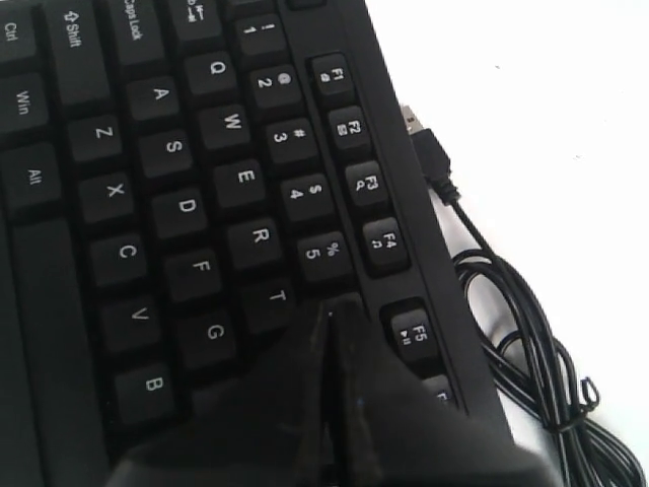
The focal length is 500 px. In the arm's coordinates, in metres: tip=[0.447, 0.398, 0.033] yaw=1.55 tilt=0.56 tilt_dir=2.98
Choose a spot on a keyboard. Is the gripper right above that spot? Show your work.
Keyboard: at (210, 172)
Spot straight below the gripper: (320, 357)
Offset right in the image ≈ -0.034 m
Offset up in the image ≈ 0.053 m
Image right, in the arm's axes = (cos(yaw), sin(yaw)) = (cos(1.55), sin(1.55)) = (0.021, 1.000)
Image up, in the arm's axes = (-sin(yaw), cos(yaw)) = (-1.000, 0.021)
Move = offset right * image right + offset up * image up = -0.034 * (0.021, 1.000) + 0.053 * (-1.000, 0.021) = (-0.054, -0.033) m
Target = tip + move = (0.447, 0.398) + (-0.054, -0.033) = (0.393, 0.365) m
Length of the move = sqrt((-0.054)^2 + (-0.033)^2) = 0.063 m
Lined up (within 0.02 m)? 0.063 >= 0.02, so no
